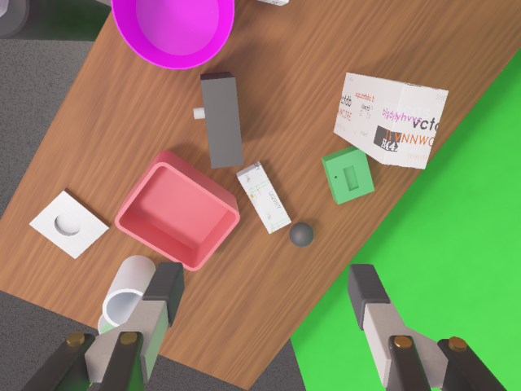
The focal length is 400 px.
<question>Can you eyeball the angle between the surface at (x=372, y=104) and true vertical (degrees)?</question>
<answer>About 0 deg</answer>
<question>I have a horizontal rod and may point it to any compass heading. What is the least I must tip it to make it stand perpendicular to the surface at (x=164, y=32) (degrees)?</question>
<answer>About 90 deg</answer>
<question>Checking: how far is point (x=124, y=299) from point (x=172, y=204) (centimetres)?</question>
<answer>About 16 centimetres</answer>
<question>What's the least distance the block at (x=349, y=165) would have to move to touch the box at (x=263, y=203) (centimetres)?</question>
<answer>About 8 centimetres</answer>
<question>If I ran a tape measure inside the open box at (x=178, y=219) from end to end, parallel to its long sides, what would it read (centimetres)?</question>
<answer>About 13 centimetres</answer>
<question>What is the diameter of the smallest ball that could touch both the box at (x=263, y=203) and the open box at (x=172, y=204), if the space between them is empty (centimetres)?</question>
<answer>About 2 centimetres</answer>
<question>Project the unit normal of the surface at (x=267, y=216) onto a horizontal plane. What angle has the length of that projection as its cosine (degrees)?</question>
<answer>About 90 deg</answer>
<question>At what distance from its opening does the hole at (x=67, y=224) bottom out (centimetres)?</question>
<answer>About 1 centimetre</answer>
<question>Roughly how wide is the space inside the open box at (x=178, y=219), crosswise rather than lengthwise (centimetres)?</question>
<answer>About 10 centimetres</answer>
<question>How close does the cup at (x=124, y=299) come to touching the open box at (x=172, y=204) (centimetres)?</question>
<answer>About 4 centimetres</answer>
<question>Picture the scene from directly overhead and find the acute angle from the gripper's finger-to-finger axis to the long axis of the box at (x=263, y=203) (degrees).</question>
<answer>About 63 deg</answer>
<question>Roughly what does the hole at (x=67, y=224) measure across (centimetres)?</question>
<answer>About 4 centimetres</answer>
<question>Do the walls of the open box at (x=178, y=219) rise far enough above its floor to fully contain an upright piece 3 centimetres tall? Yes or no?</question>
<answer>Yes</answer>
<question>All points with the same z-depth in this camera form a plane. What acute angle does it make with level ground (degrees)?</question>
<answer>About 22 deg</answer>
